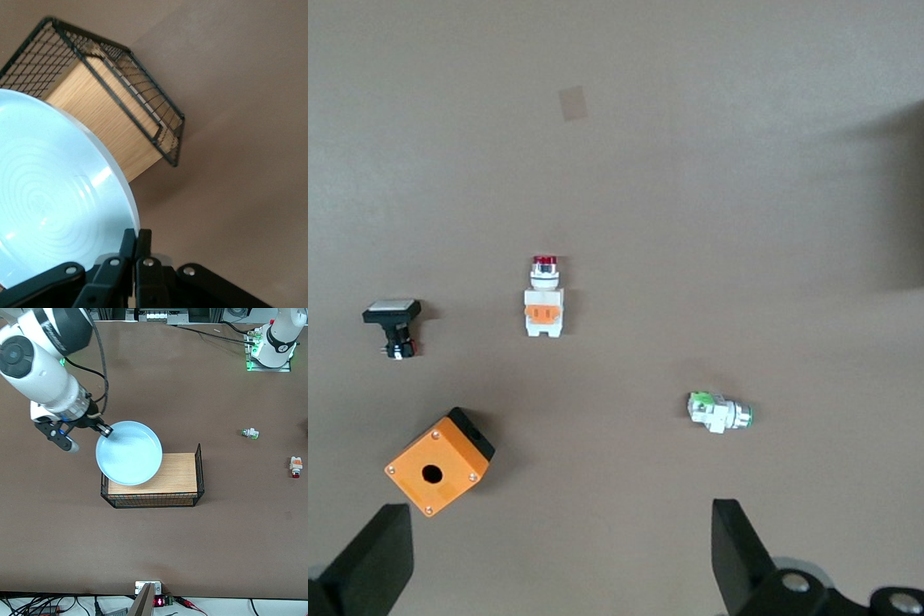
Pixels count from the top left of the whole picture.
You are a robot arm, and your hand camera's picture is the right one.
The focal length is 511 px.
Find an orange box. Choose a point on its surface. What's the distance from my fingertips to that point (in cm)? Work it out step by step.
Where the fingertips would meet: pixel (565, 513), depth ≈ 16.4 cm
Orange box: pixel (441, 460), depth ≈ 51.8 cm
Ahead = object depth − fingertip depth = 51.8 − 16.4 = 35.4 cm
Right of the fingertips ≈ -14.9 cm
Down from the fingertips ≈ 8.0 cm
Total distance = √(ahead² + right² + down²) = √(35.4² + (-14.9)² + 8.0²) = 39.2 cm
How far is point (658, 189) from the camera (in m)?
0.511
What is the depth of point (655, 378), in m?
0.555
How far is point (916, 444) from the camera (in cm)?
55.5
